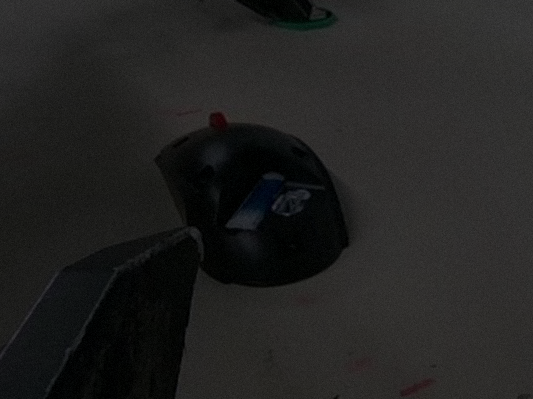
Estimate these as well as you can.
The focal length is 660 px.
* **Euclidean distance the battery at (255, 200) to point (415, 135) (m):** 0.128
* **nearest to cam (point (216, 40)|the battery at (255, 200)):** battery at (255, 200)
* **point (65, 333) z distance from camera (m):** 0.068
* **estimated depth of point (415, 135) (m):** 0.339
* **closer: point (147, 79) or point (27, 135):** point (27, 135)
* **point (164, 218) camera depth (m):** 0.291
